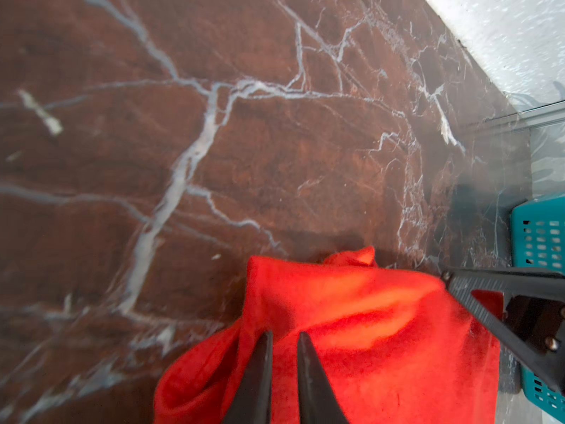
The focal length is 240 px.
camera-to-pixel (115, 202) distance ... 0.075 metres
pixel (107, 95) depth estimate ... 0.074 metres
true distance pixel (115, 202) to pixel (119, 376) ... 0.050 metres
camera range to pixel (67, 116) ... 0.069 metres
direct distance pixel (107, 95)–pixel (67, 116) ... 0.012 metres
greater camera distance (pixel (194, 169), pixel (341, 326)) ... Pixel (341, 326)
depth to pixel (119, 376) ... 0.074 metres
